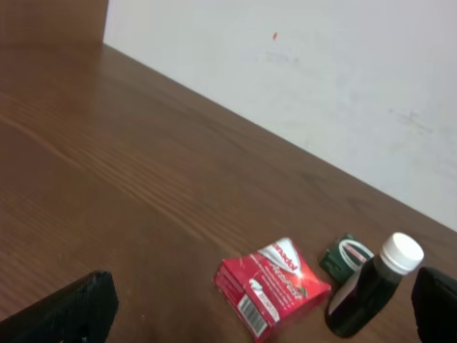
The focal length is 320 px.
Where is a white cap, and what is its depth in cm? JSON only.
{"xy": [402, 254], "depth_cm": 25.7}
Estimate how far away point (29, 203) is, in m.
0.289
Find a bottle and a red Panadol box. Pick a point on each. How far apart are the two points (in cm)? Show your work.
Bottle: pixel (363, 295), depth ≈ 27.5 cm
Red Panadol box: pixel (271, 286), depth ≈ 27.0 cm
Offset in the image plane ≈ 8.3 cm
Depth offset = 27.5 - 27.0 = 0.5 cm
Straight-line distance = √(offset in the image plane² + depth offset²) = √(8.3² + 0.5²) = 8.3 cm
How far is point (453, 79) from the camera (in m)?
0.495
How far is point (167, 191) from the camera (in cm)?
37.7
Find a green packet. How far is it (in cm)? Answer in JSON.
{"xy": [346, 256], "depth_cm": 36.0}
